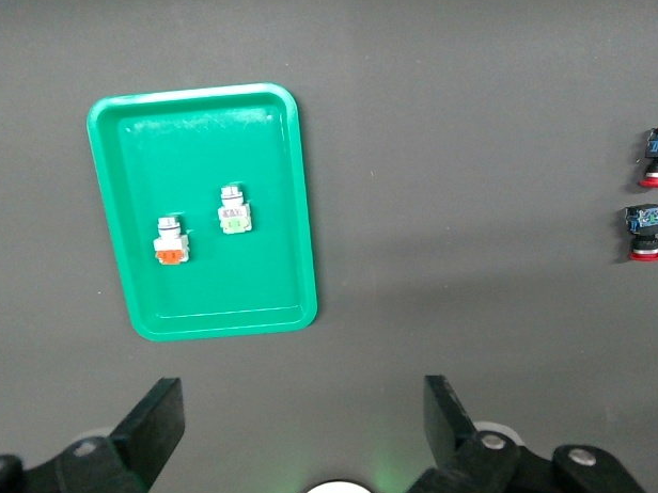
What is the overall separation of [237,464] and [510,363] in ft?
1.534

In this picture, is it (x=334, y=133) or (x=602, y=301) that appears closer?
(x=334, y=133)

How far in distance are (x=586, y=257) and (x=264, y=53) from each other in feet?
1.730

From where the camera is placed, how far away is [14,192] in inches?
22.03

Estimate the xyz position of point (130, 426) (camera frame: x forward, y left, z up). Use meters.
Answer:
(0.117, 0.056, -0.051)

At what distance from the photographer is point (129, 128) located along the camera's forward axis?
0.537m

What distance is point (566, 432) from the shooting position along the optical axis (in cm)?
66.6

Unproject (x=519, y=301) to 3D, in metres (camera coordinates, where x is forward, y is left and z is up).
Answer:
(0.607, -0.282, -0.081)

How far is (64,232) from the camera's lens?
574 millimetres

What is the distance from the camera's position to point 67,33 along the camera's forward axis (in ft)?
1.676

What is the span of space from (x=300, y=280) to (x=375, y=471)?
361 millimetres

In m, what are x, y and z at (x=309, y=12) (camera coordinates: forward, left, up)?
(0.507, 0.024, 0.289)

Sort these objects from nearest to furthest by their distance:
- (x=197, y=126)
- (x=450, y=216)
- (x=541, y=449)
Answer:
1. (x=197, y=126)
2. (x=450, y=216)
3. (x=541, y=449)

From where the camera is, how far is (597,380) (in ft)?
2.107

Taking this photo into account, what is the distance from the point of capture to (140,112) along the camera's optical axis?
52.7 cm

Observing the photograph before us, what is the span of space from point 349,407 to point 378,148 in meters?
0.397

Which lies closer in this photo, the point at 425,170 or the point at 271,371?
the point at 425,170

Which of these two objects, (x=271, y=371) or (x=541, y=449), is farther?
(x=541, y=449)

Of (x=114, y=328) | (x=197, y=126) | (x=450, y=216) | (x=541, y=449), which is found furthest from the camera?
(x=541, y=449)

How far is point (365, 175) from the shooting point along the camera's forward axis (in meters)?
0.558

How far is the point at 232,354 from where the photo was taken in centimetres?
62.5

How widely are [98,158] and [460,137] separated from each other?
46.8cm

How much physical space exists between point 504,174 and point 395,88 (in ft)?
0.618
